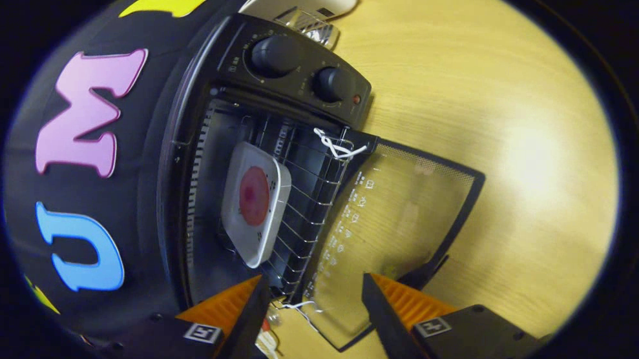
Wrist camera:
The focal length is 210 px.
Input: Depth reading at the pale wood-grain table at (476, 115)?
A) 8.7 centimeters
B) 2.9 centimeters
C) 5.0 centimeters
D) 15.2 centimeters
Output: D
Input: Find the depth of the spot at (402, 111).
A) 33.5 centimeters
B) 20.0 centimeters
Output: B
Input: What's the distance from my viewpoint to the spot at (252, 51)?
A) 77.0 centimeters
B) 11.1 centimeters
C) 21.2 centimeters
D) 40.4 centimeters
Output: B
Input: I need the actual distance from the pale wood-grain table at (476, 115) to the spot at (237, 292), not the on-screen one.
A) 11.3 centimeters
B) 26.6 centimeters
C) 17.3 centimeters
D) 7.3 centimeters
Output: B
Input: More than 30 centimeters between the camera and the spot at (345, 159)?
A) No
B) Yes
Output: A
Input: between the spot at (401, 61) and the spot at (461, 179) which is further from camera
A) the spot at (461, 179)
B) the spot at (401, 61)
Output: B
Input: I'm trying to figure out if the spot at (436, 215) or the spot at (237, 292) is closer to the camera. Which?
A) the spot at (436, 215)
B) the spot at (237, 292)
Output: B
